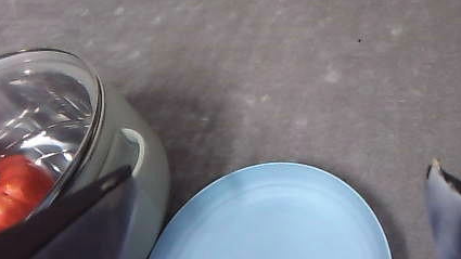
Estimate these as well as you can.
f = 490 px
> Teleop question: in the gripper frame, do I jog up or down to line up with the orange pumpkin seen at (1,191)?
Down.
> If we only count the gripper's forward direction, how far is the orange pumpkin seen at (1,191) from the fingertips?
21.7 centimetres.
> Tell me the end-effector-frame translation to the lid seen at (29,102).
23.9 centimetres left, 11.3 centimetres down, 31.6 centimetres forward.
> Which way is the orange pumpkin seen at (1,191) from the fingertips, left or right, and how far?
22.1 centimetres left.
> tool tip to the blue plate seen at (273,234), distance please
29.7 centimetres.
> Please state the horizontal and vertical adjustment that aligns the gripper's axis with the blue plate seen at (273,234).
0.5 centimetres left, 19.6 centimetres down.
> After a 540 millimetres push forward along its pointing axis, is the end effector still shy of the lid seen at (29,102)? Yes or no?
No.
